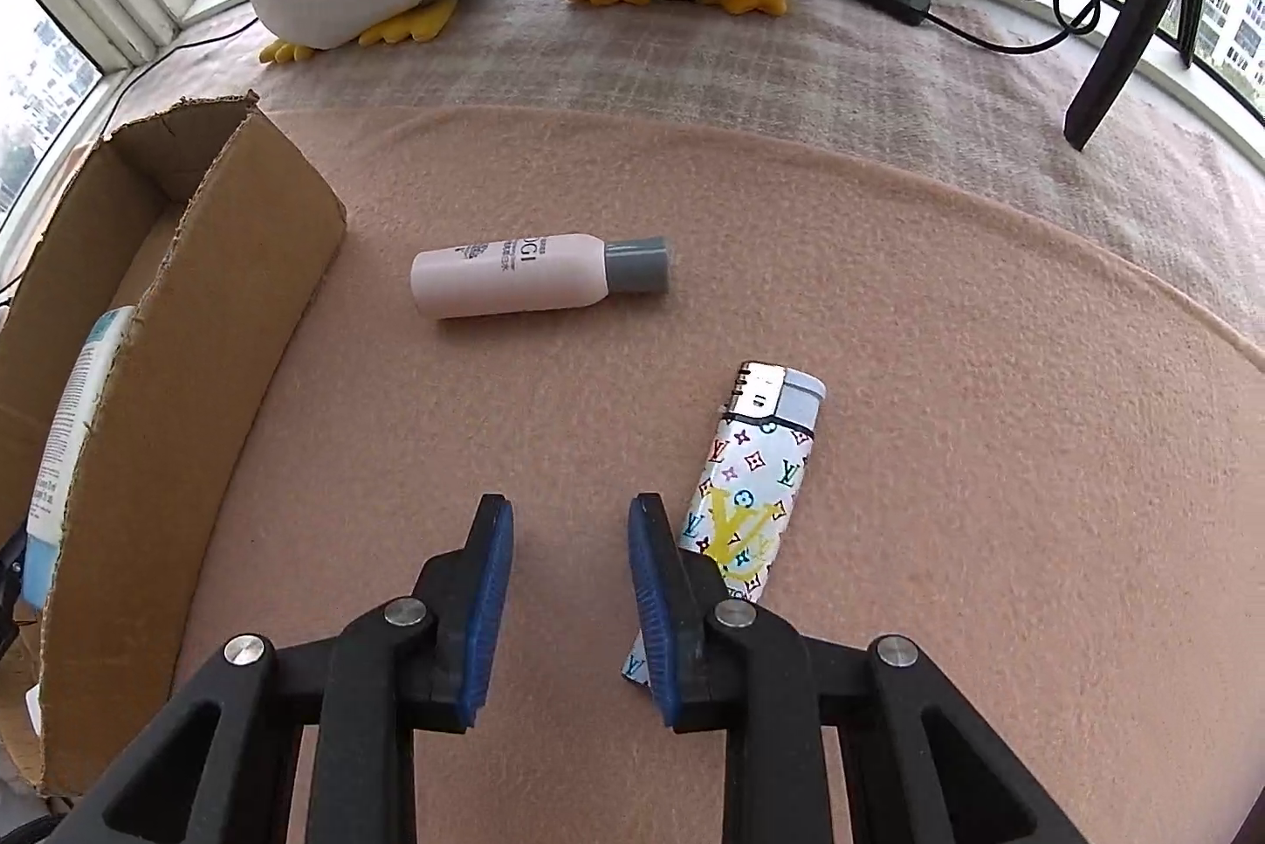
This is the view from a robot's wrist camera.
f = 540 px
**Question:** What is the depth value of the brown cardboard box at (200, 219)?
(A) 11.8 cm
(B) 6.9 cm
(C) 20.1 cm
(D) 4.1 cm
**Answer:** (A)

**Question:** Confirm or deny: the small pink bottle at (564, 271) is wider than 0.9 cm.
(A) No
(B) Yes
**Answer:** (B)

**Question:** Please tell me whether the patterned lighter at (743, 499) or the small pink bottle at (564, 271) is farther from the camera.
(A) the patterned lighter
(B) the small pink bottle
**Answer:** (B)

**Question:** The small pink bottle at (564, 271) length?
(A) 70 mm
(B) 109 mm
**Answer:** (A)

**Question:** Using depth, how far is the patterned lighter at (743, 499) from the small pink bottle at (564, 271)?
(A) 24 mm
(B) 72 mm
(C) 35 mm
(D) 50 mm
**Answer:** (B)

